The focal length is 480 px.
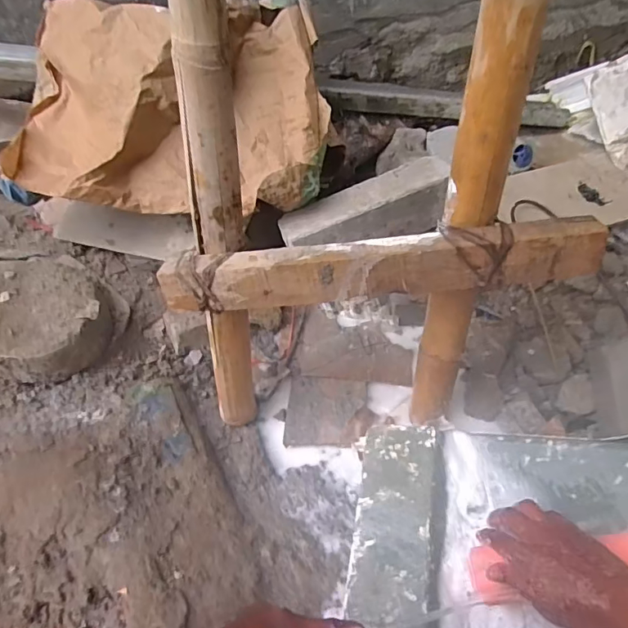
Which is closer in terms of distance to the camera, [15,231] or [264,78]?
[264,78]

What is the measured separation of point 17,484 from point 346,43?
1008mm

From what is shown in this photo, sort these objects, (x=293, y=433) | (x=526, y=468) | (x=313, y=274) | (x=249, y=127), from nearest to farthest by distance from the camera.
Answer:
(x=313, y=274) < (x=526, y=468) < (x=293, y=433) < (x=249, y=127)

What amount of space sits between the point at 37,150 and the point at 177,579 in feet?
2.285

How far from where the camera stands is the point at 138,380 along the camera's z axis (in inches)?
30.75

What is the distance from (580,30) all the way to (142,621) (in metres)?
1.340

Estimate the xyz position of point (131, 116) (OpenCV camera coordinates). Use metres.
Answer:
(-0.275, -0.298, 0.740)

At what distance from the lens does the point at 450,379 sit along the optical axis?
0.639 meters

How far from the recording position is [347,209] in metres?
0.823

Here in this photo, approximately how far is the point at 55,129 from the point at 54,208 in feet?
0.691

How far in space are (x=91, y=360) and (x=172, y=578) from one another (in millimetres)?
365

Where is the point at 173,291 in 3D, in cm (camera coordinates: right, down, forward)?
(-15.6, -2.5, 54.5)

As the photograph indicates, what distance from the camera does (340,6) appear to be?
96.8 centimetres

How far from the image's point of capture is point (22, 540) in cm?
61.7

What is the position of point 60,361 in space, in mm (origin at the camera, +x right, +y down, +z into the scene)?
(-378, 71, 733)

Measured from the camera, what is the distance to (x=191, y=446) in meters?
0.684

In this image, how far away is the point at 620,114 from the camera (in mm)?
968

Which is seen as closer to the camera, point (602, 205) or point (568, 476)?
point (568, 476)

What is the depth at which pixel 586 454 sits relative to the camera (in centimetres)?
56.5

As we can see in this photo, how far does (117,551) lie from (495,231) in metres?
0.573

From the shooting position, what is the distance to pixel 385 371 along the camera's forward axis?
30.72 inches

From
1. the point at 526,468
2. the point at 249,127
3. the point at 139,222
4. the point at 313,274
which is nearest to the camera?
the point at 313,274
